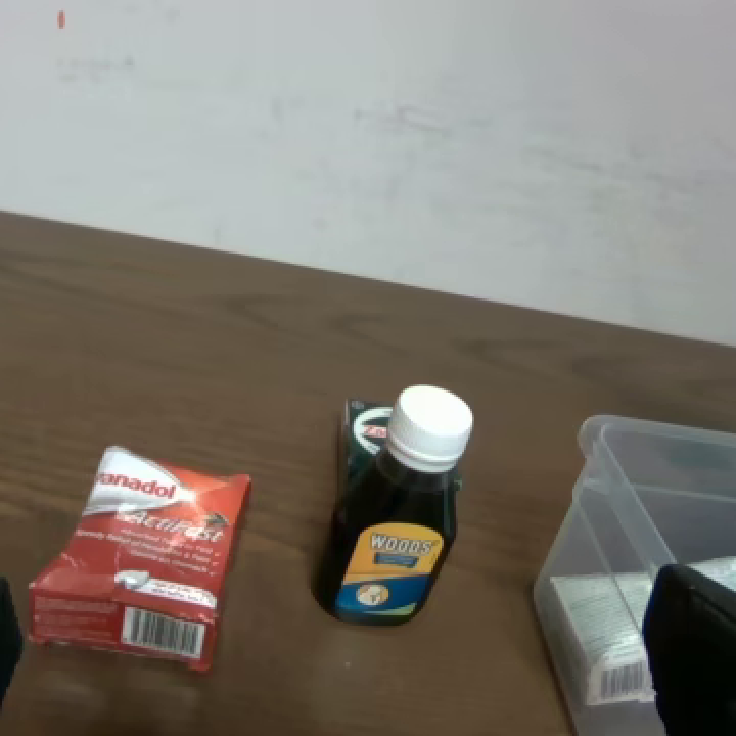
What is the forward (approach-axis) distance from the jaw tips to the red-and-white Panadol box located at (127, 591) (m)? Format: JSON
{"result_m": 0.113}

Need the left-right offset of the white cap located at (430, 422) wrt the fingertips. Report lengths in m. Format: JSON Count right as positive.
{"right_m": 0.043}

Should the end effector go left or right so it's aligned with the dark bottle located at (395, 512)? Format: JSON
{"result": "right"}

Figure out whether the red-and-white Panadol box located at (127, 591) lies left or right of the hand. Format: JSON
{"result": "left"}

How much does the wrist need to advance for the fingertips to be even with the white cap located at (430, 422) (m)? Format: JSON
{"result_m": 0.141}

